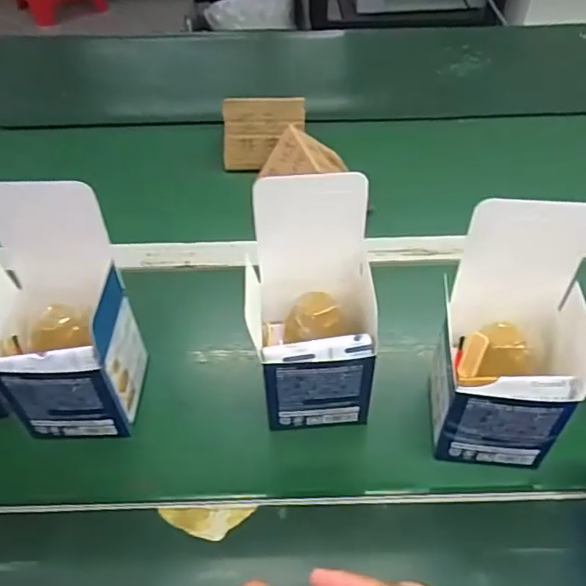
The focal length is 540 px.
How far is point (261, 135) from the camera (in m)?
0.661
